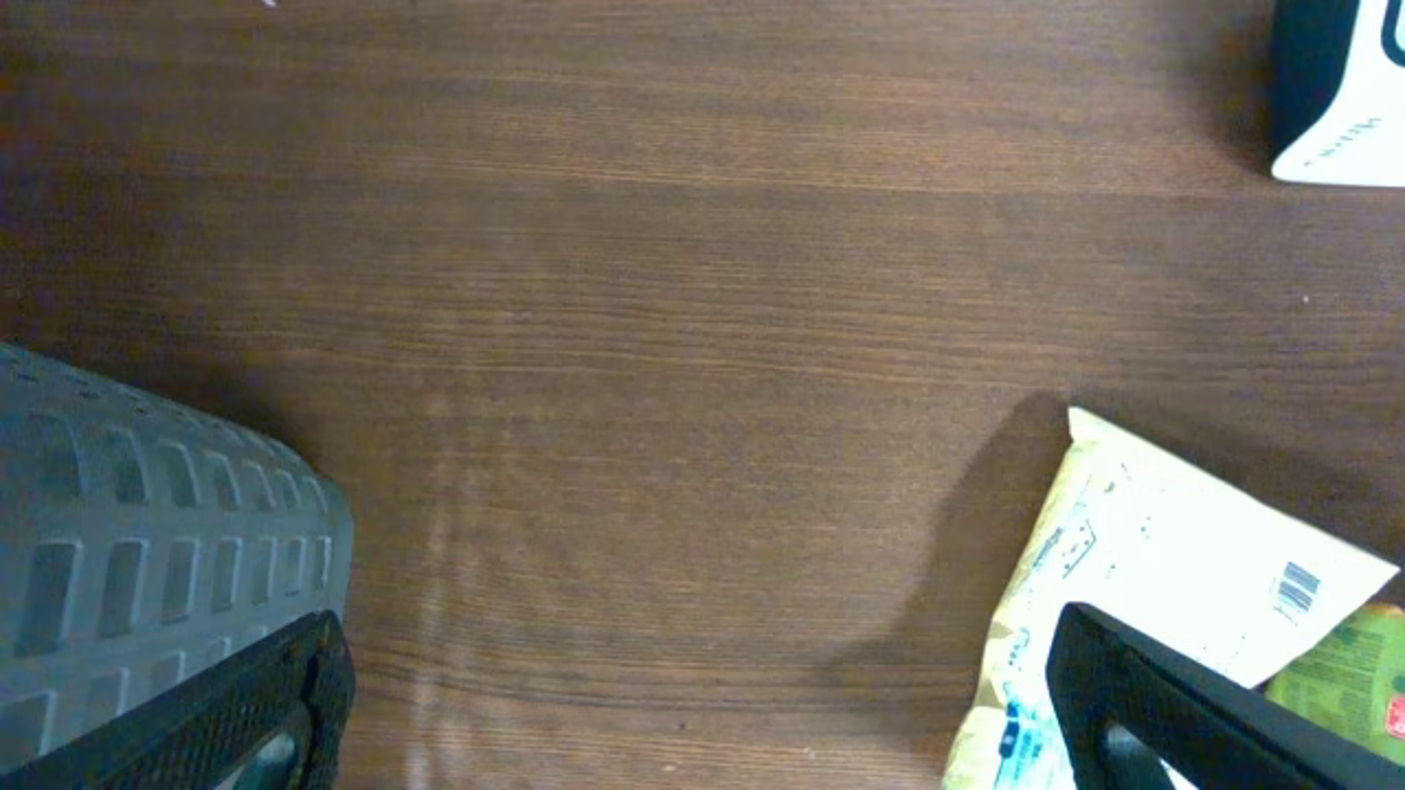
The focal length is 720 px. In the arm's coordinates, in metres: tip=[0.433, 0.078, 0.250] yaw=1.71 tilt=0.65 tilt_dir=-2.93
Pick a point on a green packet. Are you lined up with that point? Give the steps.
Green packet: pixel (1340, 687)
Going straight down, the gripper lands at: (728, 568)
Error right in the picture ≈ 0.250 m
Error up in the picture ≈ -0.042 m
Picture right, in the arm's axes = (cos(yaw), sin(yaw)) = (cos(1.71), sin(1.71)) = (-0.139, 0.990)
Picture up, in the arm's axes = (-sin(yaw), cos(yaw)) = (-0.990, -0.139)
Move = error right × picture right + error up × picture up = 0.250 × (-0.139, 0.990) + (-0.042) × (-0.990, -0.139) = (0.007, 0.253) m
New position = tip + move = (0.433, 0.078) + (0.007, 0.253) = (0.440, 0.331) m
Length of the move = √(0.007² + 0.253²) = 0.253 m
Lined up (within 0.02 m)? 0.253 ≥ 0.02, so no
